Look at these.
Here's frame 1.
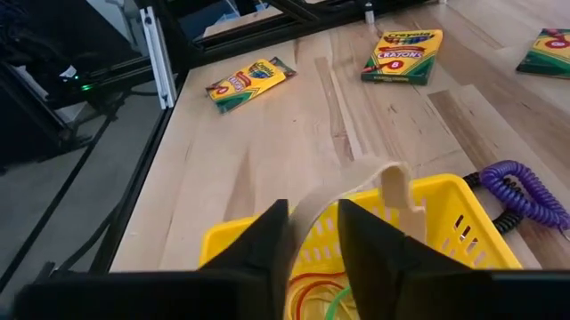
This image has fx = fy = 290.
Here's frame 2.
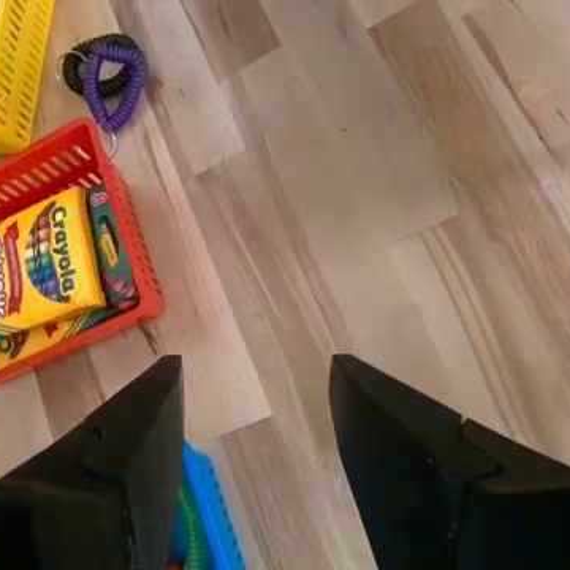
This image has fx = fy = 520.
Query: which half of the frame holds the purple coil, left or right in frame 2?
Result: Left.
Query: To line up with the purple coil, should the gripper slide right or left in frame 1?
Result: Right.
